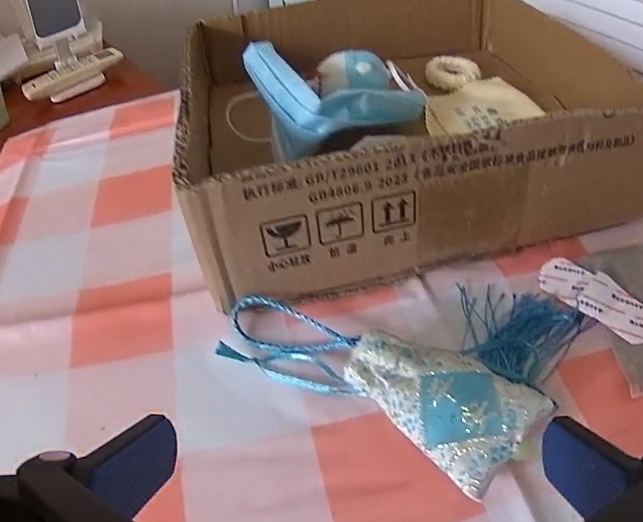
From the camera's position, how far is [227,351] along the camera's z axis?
25.3 centimetres

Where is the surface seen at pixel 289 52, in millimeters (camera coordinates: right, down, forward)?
(-27, -170, 438)

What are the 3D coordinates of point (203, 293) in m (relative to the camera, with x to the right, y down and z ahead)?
(-0.061, 0.017, 0.287)

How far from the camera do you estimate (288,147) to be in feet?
1.018

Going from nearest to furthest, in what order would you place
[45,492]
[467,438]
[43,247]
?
[45,492], [467,438], [43,247]

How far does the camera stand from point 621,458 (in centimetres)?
9.2

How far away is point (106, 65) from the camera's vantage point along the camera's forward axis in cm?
66.2

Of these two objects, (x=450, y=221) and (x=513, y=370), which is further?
(x=450, y=221)

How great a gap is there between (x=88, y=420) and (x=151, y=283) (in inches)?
3.44

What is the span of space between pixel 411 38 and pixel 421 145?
0.867 ft

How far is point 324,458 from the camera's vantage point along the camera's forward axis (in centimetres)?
21.5

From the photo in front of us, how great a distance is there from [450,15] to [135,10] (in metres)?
0.681

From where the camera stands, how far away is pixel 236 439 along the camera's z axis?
225 millimetres

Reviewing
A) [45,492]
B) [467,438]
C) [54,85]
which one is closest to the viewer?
[45,492]

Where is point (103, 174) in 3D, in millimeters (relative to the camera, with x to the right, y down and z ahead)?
(-159, -64, 386)

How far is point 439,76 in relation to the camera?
395mm

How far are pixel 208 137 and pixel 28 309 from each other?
0.158 m

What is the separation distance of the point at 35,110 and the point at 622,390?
0.694m

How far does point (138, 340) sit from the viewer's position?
0.268m

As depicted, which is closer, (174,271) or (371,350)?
(371,350)

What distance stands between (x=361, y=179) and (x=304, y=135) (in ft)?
0.256

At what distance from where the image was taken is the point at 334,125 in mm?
293

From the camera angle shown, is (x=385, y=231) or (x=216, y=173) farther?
(x=216, y=173)
